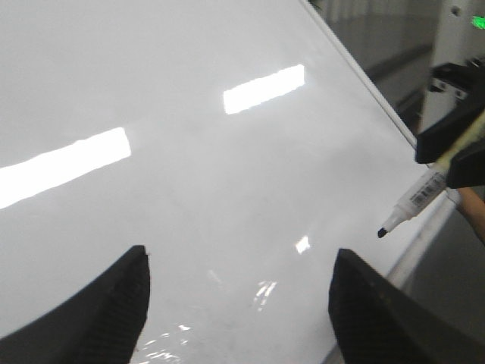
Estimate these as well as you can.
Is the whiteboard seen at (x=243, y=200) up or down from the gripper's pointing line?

down

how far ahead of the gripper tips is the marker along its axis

11.8 centimeters

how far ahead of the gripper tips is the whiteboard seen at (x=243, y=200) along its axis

20.3 centimeters

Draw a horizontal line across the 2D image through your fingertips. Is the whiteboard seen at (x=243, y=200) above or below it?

above

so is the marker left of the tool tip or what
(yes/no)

no

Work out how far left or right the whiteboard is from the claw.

0.4 centimeters right

